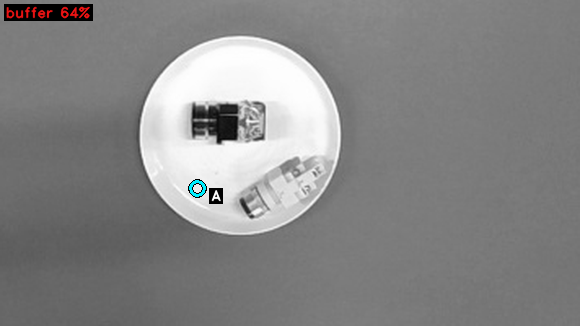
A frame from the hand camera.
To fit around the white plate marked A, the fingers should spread 18.8 cm.
